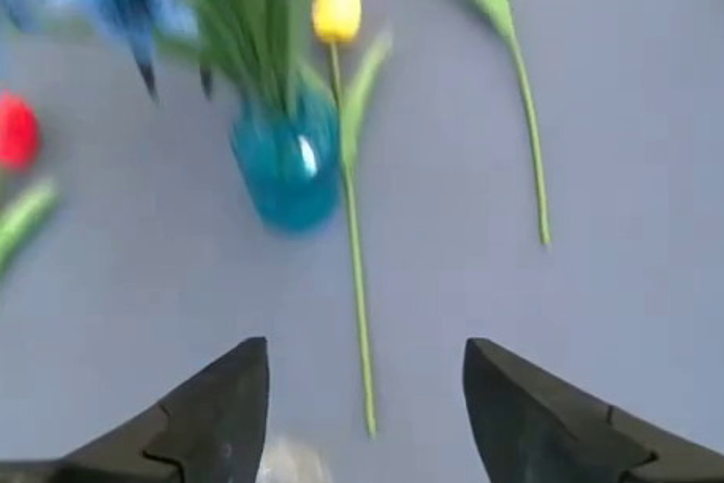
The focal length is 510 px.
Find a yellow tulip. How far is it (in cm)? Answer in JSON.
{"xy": [342, 19], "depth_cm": 37.7}
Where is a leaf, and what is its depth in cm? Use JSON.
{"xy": [362, 84], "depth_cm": 38.2}
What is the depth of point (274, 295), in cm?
34.7
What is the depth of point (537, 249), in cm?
35.0
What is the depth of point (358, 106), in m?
0.370
